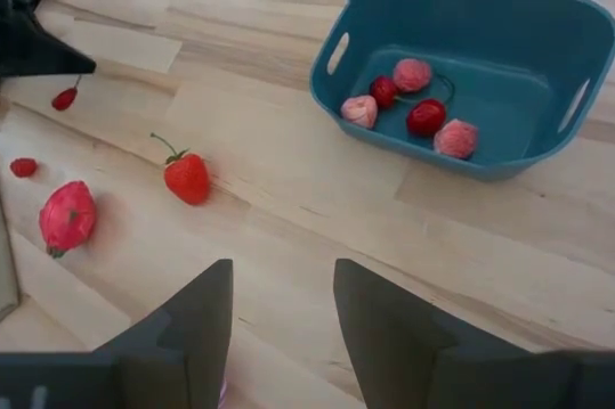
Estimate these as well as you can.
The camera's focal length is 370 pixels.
Does moving the gripper forward 100 millimetres result in the fingertips passing the teal tupperware? (yes/no)

no

What horizontal direction, left or right, takes the small red fruit near column 186, row 174 to the teal tupperware in this picture?

right

Would a person carrying the small red fruit near column 186, row 174 over to the tiny red cherry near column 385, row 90 have to move it toward the right or the left side of the photo?

right

